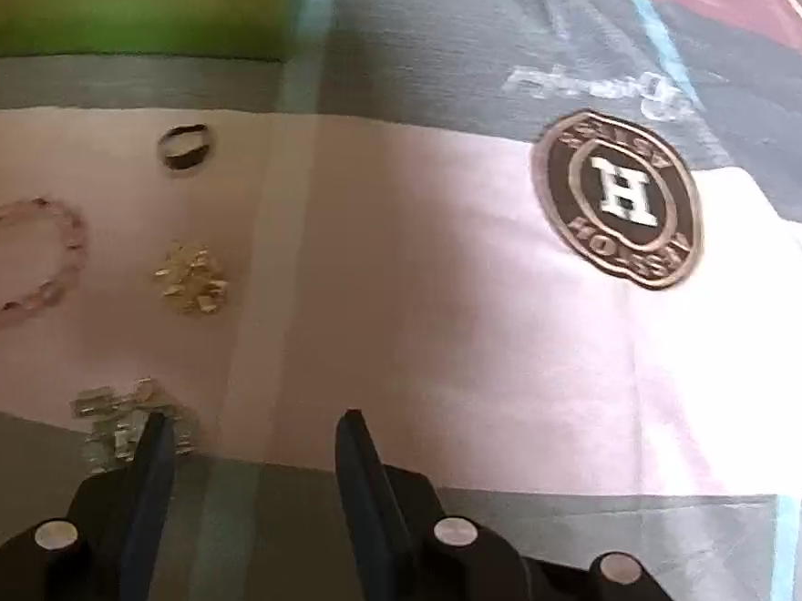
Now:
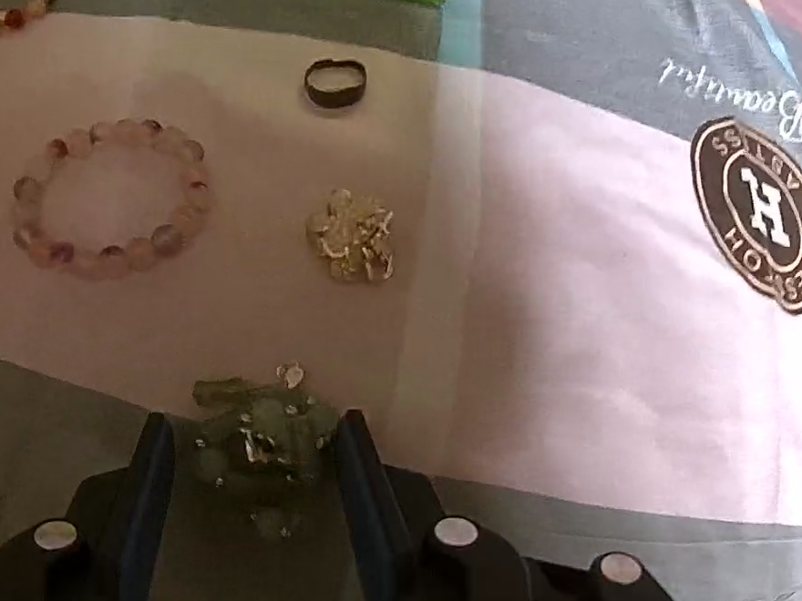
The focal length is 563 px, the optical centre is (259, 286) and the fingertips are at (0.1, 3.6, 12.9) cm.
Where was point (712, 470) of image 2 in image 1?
[559, 448]
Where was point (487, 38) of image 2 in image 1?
[326, 82]
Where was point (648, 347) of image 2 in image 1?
[477, 340]
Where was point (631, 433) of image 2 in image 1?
[458, 420]
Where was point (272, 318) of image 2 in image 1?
[128, 346]
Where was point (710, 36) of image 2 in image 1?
[567, 33]
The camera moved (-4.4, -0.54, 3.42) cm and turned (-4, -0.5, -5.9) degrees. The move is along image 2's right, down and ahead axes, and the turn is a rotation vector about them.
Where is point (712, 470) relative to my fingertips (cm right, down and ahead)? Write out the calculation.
Match in image 1: (559, 448)
Lens distortion: too large to triangulate
Depth by eye ~ 11.7 cm
Right of the camera ~ 13.1 cm
Down from the camera ~ 5.4 cm
From the fingertips = (right, down, depth) - fingertips = (13.1, 5.4, 11.7) - (0.1, 3.6, 12.9) = (13.0, 1.8, -1.2) cm
Is that point where the fingertips would close? no
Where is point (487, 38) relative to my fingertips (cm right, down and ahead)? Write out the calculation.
Match in image 1: (326, 82)
Lens distortion: too large to triangulate
Depth by eye ~ 17.8 cm
Right of the camera ~ 8.3 cm
Down from the camera ~ -9.0 cm
From the fingertips = (right, down, depth) - fingertips = (8.3, -9.0, 17.8) - (0.1, 3.6, 12.9) = (8.2, -12.6, 4.9) cm
Is that point where the fingertips would close? no
